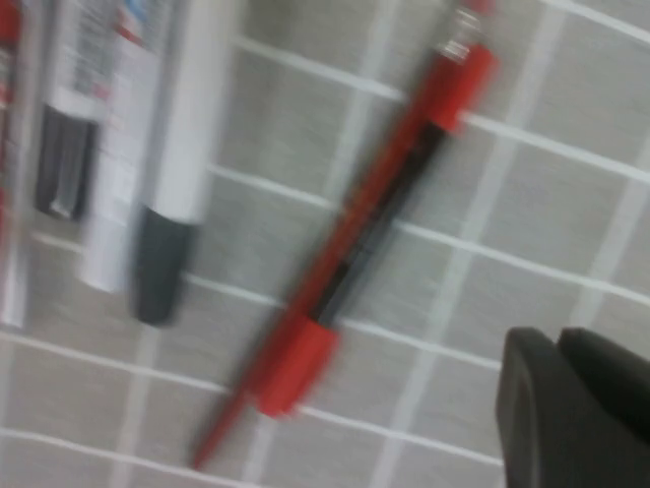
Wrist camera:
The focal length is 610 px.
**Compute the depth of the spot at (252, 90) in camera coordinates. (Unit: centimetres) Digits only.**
19.7

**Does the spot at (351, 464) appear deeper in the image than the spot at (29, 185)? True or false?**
true

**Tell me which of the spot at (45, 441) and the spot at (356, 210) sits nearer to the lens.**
spot at (356, 210)

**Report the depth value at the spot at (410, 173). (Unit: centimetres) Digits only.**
20.1

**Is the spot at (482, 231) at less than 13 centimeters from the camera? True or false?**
false

